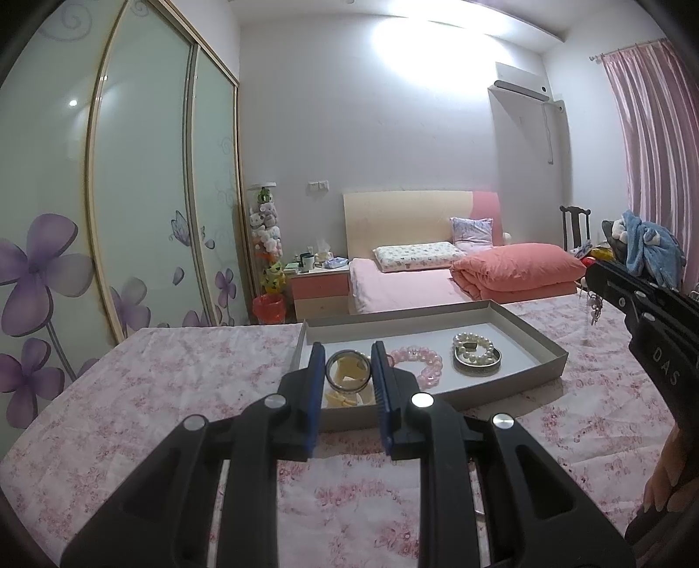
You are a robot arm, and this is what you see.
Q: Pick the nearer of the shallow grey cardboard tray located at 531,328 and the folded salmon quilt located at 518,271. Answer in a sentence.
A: Of the shallow grey cardboard tray located at 531,328 and the folded salmon quilt located at 518,271, the camera is closer to the shallow grey cardboard tray.
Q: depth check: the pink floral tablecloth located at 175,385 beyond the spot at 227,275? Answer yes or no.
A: no
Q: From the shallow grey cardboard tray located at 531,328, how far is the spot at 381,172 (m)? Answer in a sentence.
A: The 3D distance between the shallow grey cardboard tray located at 531,328 and the spot at 381,172 comes to 2.11m.
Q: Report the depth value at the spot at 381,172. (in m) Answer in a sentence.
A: The camera is separated from the spot at 381,172 by 2.16m.
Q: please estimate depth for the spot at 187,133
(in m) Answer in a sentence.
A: In camera coordinates, the spot at 187,133 has a depth of 1.18m.
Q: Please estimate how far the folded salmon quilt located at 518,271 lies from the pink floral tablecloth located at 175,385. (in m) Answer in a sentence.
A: A string stretched from the folded salmon quilt located at 518,271 to the pink floral tablecloth located at 175,385 would measure 1.35m.
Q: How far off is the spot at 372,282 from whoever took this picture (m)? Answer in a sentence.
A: The camera's distance to the spot at 372,282 comes out to 1.70m.
